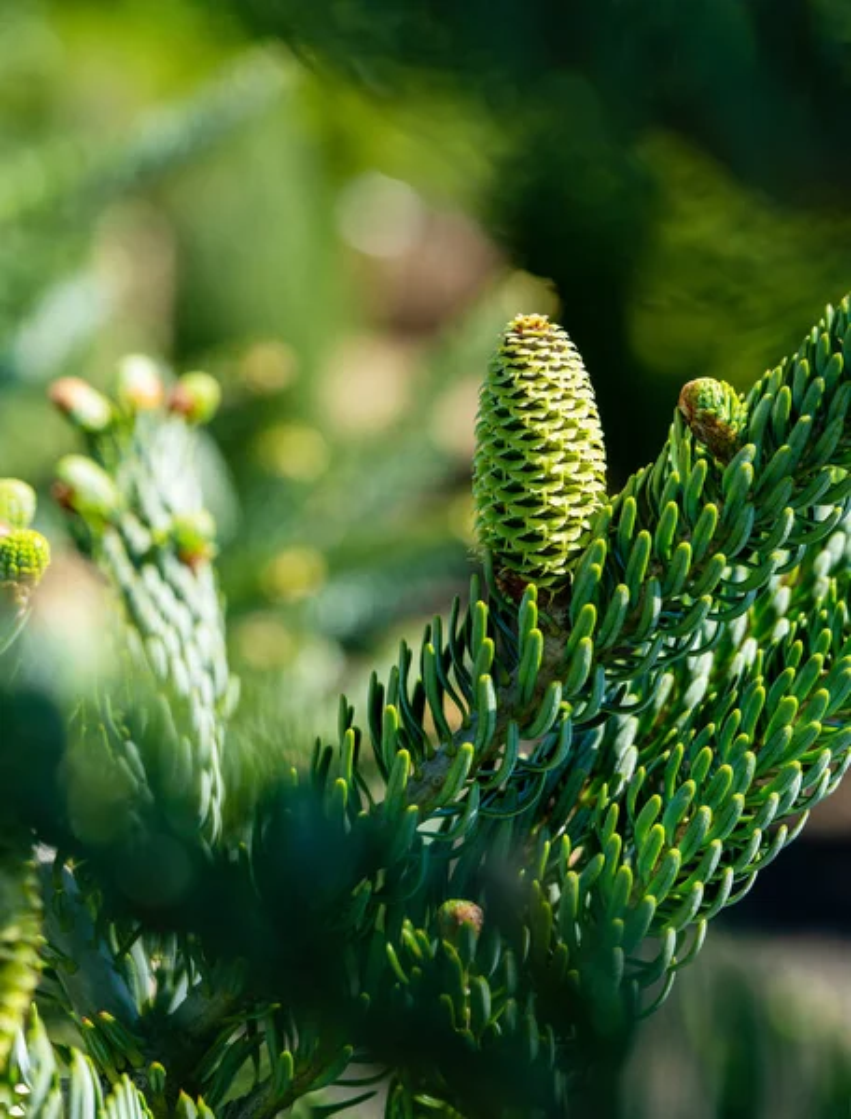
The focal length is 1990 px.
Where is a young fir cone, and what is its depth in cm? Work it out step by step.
Position in the image: (536, 457)
Edge pixels: (517, 595), (540, 316)
Size in the image = sqrt((540 - 517)**2 + (595 - 316)**2) = 280 px
Actual size ~ 4.7 cm
Distance from the camera = focal length * actual size / size in the image = 1990 * 4.7 / 280 = 33.4 cm
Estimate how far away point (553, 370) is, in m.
0.333
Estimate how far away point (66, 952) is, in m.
0.337
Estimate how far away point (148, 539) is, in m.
0.425
